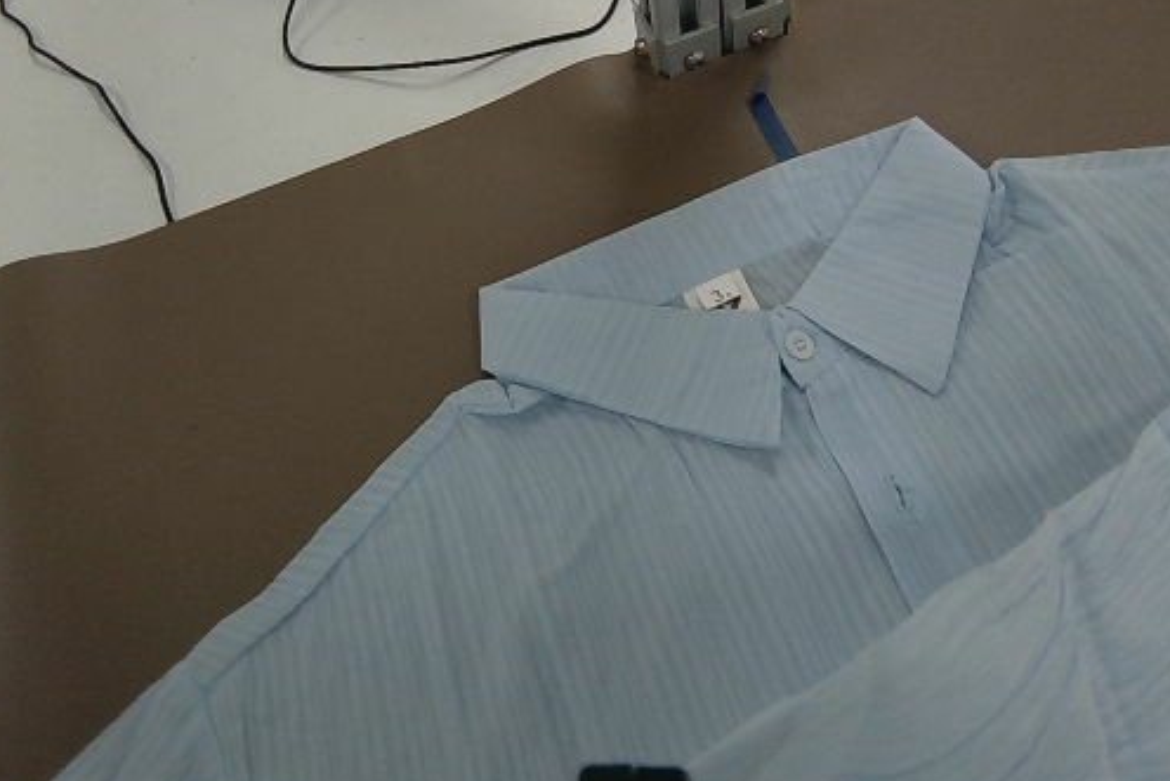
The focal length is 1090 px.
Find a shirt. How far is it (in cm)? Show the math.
Pixel: (640, 534)
Edge pixels: (542, 266), (795, 692)
Span in pixels = sqrt((795 - 542)^2 + (692 - 266)^2) = 495 px
Physical span: about 19.4 cm
Depth = focal length * physical span / span in pixels = 1090 * 19.4 / 495 = 42.7 cm
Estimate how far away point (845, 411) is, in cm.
40.2
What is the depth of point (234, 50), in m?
0.76
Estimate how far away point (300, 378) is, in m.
0.46
